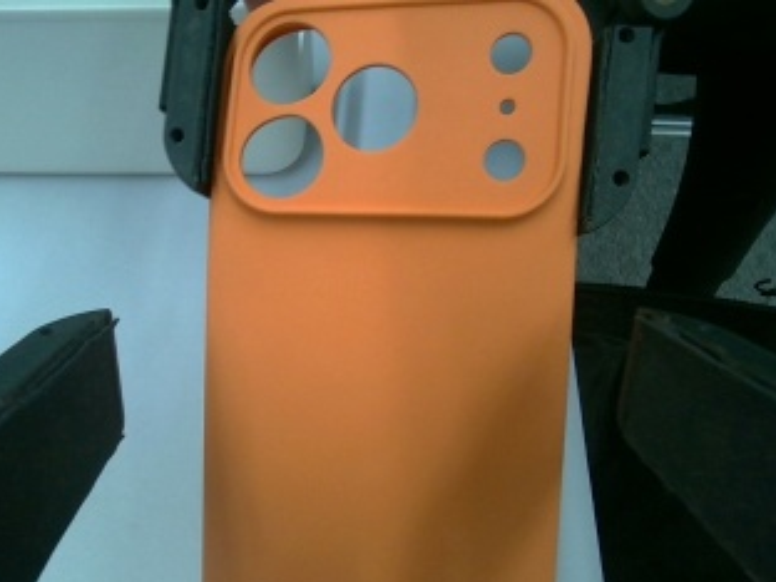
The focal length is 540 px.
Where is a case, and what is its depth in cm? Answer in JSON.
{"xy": [389, 361], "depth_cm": 10.3}
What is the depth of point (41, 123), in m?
0.25
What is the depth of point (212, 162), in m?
0.12
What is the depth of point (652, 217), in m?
1.08
